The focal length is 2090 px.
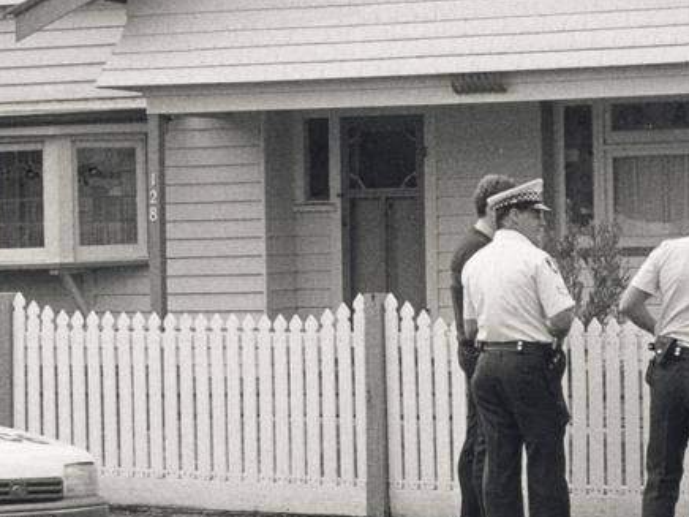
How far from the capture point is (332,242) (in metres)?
17.4

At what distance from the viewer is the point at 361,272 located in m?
17.4

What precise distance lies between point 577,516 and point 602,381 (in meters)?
0.71

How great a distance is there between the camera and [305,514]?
37.5 ft

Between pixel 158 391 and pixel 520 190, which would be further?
pixel 158 391

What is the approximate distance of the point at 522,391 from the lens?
930cm

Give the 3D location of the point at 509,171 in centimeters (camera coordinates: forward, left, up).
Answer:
(1646, -130, 69)

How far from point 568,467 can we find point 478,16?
502cm

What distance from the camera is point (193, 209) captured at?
17525mm

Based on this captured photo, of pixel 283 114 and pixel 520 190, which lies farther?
pixel 283 114

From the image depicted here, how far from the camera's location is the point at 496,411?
944cm

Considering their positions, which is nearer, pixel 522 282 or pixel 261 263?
pixel 522 282

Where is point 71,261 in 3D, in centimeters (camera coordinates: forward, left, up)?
(1752, 226, -2)

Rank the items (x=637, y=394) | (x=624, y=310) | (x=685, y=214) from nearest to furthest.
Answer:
1. (x=624, y=310)
2. (x=637, y=394)
3. (x=685, y=214)

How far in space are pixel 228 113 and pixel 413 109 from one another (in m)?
1.45

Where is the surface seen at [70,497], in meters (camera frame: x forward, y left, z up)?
(8.78, 1.14, -0.99)

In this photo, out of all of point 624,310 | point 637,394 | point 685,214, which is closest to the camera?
point 624,310

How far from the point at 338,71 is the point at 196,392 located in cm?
409

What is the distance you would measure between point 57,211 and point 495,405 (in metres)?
8.77

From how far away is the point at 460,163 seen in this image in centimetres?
1665

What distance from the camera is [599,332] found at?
416 inches

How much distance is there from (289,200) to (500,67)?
3.30m

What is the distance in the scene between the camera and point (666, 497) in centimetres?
878
